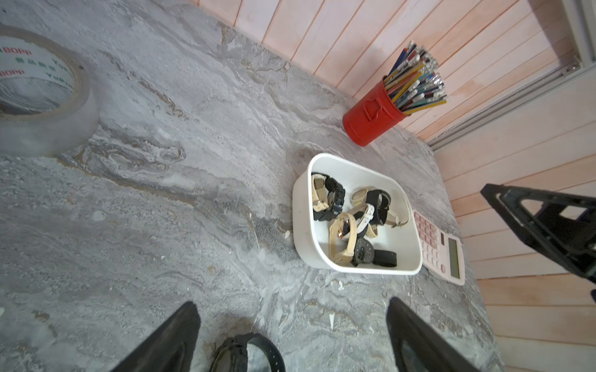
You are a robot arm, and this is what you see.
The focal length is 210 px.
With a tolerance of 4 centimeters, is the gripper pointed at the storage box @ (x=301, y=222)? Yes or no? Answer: no
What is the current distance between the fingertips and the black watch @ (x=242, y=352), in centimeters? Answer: The distance from the fingertips to the black watch @ (x=242, y=352) is 13.6 centimeters.
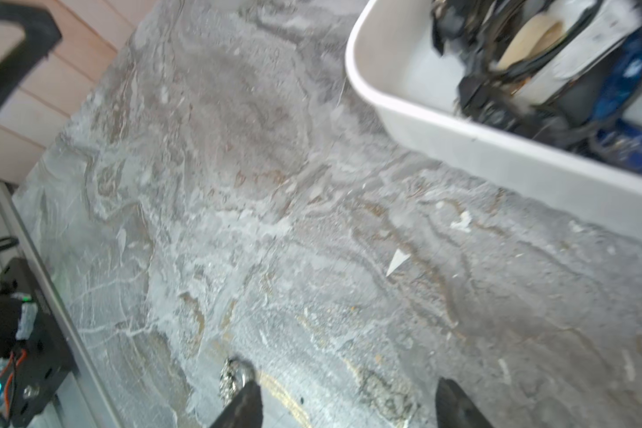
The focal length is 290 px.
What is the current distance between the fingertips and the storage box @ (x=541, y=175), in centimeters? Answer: The distance from the fingertips to the storage box @ (x=541, y=175) is 12.2 centimeters.
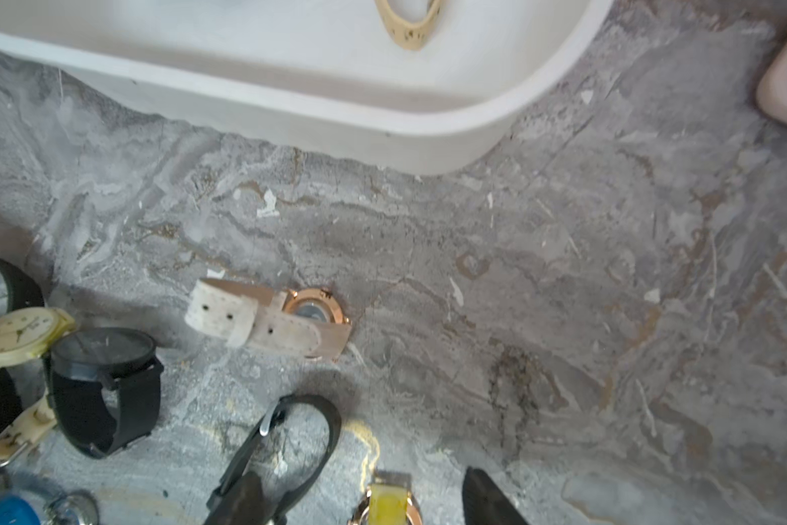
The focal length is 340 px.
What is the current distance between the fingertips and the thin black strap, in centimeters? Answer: The distance from the fingertips to the thin black strap is 5.8 centimeters.
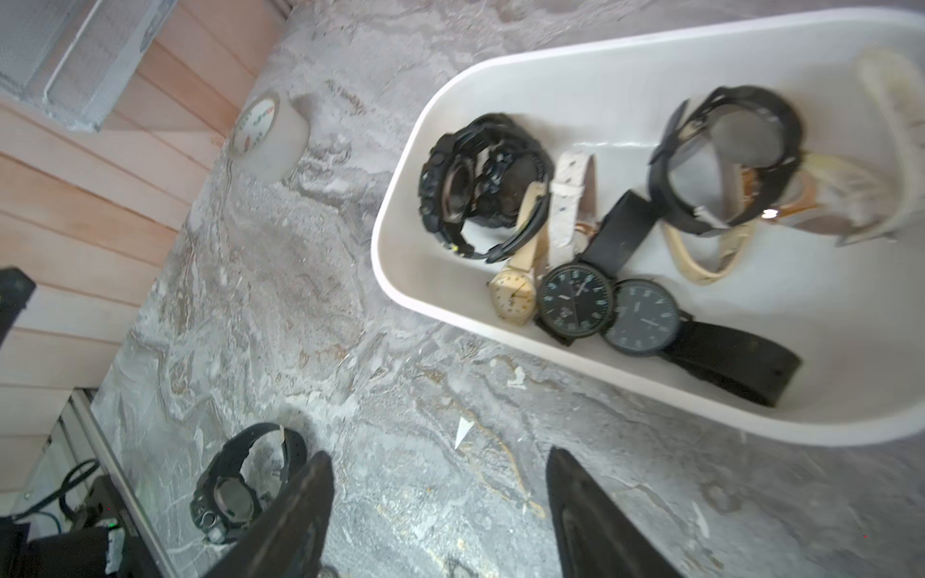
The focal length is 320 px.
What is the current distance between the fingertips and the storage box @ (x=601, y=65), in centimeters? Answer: The distance from the fingertips to the storage box @ (x=601, y=65) is 21.3 centimeters.
